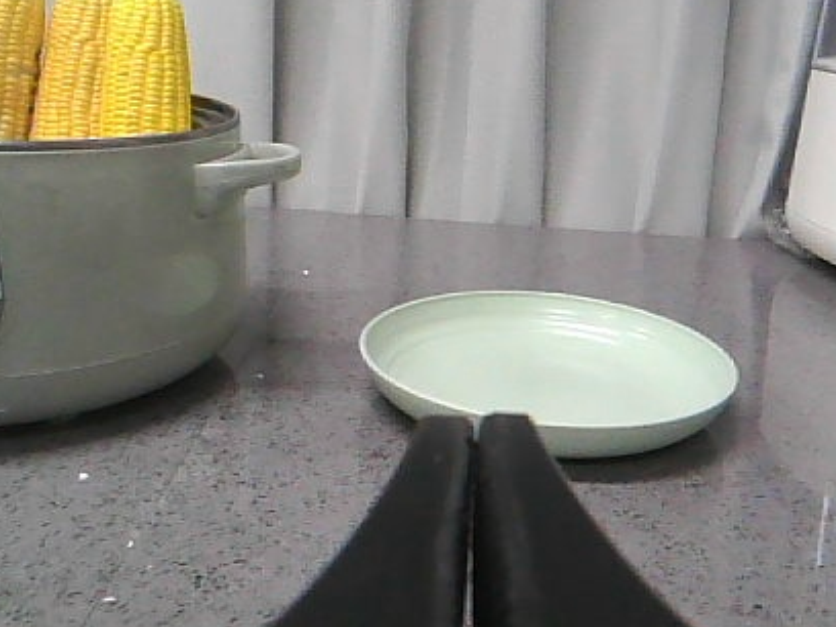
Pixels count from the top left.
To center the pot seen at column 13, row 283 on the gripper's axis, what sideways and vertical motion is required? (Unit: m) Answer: Left by 0.187 meters, down by 0.098 meters.
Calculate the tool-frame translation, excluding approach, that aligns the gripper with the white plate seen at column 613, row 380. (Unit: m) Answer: Right by 0.077 meters, down by 0.204 meters.
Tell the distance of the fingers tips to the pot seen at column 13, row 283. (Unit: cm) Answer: 35.6 centimeters.
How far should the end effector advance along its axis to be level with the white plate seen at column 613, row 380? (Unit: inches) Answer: 15.5 inches.
